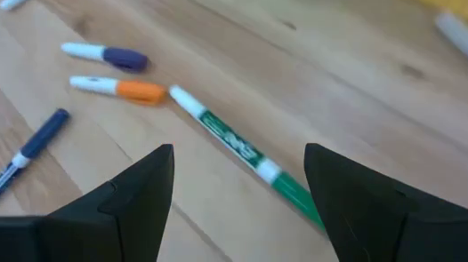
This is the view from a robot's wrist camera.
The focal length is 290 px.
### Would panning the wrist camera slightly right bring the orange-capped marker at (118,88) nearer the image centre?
No.

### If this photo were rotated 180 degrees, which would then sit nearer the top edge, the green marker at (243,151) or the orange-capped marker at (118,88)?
The green marker.

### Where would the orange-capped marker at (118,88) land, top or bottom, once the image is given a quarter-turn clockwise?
Top.

